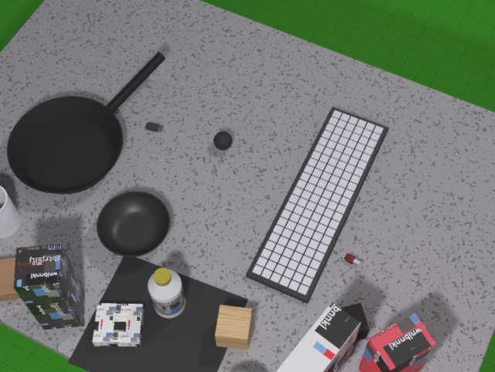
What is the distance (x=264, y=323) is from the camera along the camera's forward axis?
4.766 feet

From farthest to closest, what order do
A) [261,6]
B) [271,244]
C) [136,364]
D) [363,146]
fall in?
[261,6] → [363,146] → [271,244] → [136,364]

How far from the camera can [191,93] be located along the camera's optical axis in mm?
1720

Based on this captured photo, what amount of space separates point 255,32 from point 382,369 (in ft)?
2.842

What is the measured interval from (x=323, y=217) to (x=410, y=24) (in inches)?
52.79

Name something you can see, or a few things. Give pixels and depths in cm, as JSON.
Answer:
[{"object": "bottle", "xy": [166, 293], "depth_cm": 137.4}, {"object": "bowl", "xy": [133, 224], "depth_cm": 155.4}]

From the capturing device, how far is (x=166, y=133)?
1.668m

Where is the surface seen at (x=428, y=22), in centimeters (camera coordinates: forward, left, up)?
(266.6, -62.2, 56.1)

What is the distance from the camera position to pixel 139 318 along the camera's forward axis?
1.434m

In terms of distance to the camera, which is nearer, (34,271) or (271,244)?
(34,271)

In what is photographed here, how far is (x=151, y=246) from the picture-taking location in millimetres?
1521

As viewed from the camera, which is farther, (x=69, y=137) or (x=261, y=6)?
(x=261, y=6)

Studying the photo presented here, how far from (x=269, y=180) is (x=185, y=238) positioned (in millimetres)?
213

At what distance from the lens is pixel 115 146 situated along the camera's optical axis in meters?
1.635

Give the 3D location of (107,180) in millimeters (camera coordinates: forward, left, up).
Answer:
(1613, 291, 12)

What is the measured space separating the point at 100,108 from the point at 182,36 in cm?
28.5

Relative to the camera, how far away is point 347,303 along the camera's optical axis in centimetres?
147.0

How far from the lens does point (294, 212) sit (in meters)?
1.552
